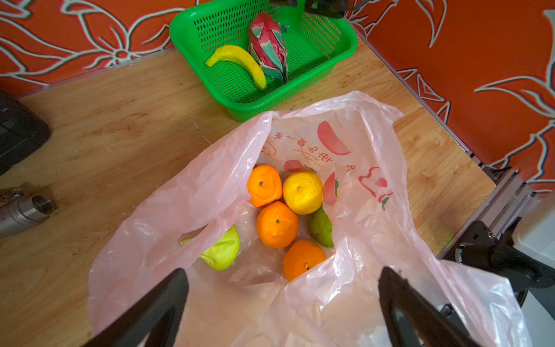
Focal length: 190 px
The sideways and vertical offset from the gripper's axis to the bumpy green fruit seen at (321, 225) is 0.071 m right and 0.147 m down.
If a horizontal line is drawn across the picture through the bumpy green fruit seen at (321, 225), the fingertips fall below it.
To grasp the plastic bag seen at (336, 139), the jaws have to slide right.
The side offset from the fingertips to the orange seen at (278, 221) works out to 0.002 m left.
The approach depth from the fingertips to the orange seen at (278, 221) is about 0.196 m.
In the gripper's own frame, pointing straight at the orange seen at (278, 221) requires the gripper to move down.
